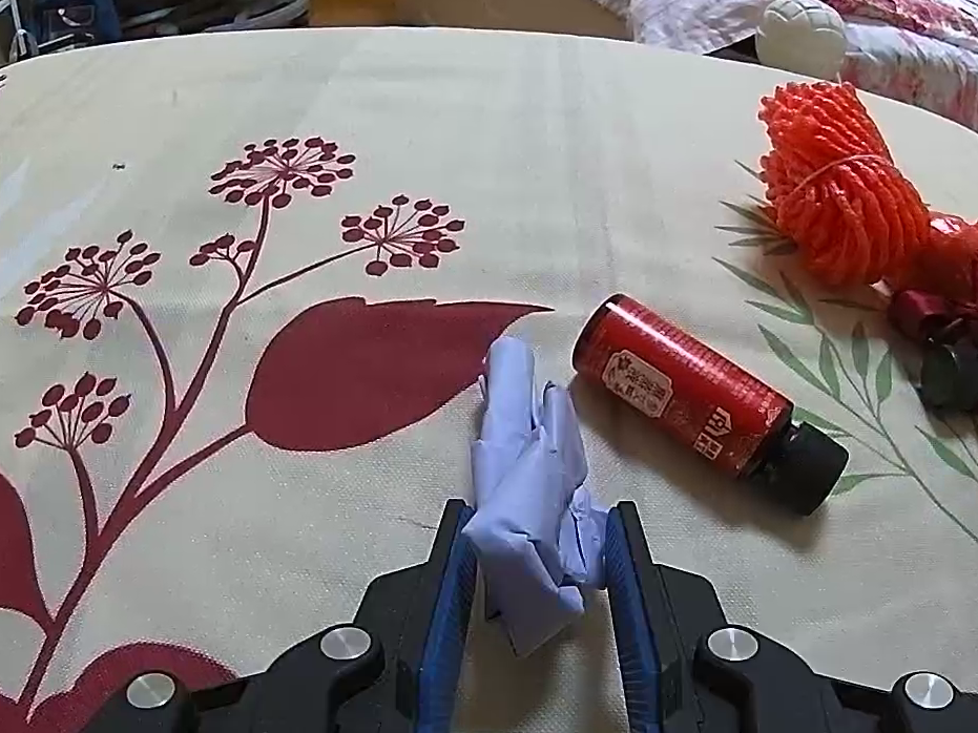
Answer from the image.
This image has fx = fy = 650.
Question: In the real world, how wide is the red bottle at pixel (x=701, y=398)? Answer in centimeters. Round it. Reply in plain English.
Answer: Width-wise, the red bottle at pixel (x=701, y=398) comes in at 2 cm.

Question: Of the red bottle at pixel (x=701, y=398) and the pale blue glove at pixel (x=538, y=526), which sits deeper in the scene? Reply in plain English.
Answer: Between the red bottle at pixel (x=701, y=398) and the pale blue glove at pixel (x=538, y=526), the greater distance from the camera belongs to the red bottle.

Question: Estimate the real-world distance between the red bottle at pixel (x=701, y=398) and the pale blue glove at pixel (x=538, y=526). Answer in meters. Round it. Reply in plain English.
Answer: distance from the red bottle at pixel (x=701, y=398) to the pale blue glove at pixel (x=538, y=526) is roughly 0.06 m

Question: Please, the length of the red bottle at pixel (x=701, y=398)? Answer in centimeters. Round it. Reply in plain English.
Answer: The longest visible dimension of the red bottle at pixel (x=701, y=398) is 7 cm.

